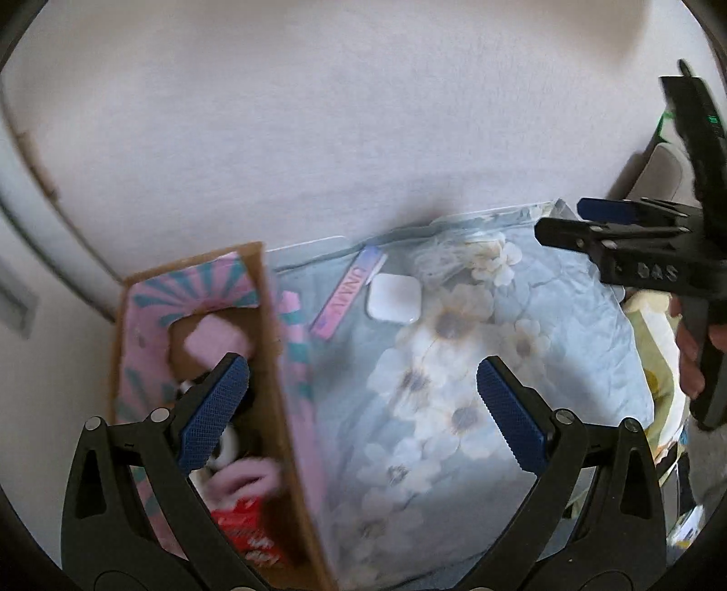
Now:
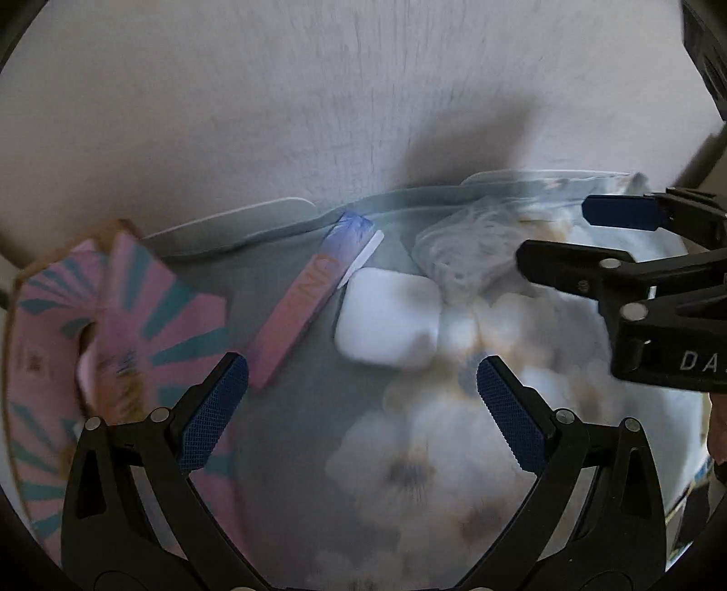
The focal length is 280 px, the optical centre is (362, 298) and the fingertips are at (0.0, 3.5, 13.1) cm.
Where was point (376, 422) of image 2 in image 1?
[393, 353]
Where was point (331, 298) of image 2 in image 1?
[362, 289]
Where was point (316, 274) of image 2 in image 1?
[353, 277]
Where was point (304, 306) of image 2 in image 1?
[348, 294]
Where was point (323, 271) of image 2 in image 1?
[357, 275]
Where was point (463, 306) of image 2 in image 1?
[433, 290]
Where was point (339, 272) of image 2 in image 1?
[366, 275]
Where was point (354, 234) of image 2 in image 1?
[372, 256]
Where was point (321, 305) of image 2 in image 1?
[357, 293]
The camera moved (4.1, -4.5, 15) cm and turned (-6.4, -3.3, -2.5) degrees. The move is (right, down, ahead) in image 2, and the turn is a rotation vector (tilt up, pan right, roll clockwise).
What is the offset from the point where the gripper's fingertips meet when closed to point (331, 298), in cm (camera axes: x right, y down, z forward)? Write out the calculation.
Match in image 1: (362, 289)
Lens distortion: small
With the camera's turn undone = (362, 289) rotated by (6.4, 3.3, 2.5) degrees = (379, 258)
Disparity in x = 379 - 331 = 48 px
Pixels from centre = 379 - 362 = 17 px
Depth = (focal length · move right - pixels from centre · move ahead) / disparity = (280 · 4.1 - 17 · 15) / 48 = (1148 - 255) / 48 = 893 / 48 = 18.6 cm
Right of the camera = (x - centre x) · depth / focal length = (331 - 362) · 18.6 / 280 = -2.1 cm
Down from the camera = (y - centre y) · depth / focal length = (298 - 298) · 18.6 / 280 = 0.0 cm
Offset = (right, down, depth) - fingertips = (-2.1, 0.0, 18.6) - (0.0, 3.5, 13.1) = (-2.1, -3.5, 5.5) cm
Between the fingers? no
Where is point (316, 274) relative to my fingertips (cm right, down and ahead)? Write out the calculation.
Match in image 1: (353, 277)
Lens distortion: small
With the camera's turn undone = (353, 277) rotated by (6.4, 3.3, 2.5) degrees = (371, 245)
Disparity in x = 371 - 316 = 55 px
Pixels from centre = 371 - 362 = 9 px
Depth = (focal length · move right - pixels from centre · move ahead) / disparity = (280 · 4.1 - 9 · 15) / 55 = (1148 - 135) / 55 = 1013 / 55 = 18.4 cm
Right of the camera = (x - centre x) · depth / focal length = (316 - 362) · 18.4 / 280 = -3.0 cm
Down from the camera = (y - centre y) · depth / focal length = (274 - 298) · 18.4 / 280 = -1.6 cm
Offset = (right, down, depth) - fingertips = (-3.0, -1.6, 18.4) - (0.0, 3.5, 13.1) = (-3.0, -5.1, 5.3) cm
Between the fingers? no
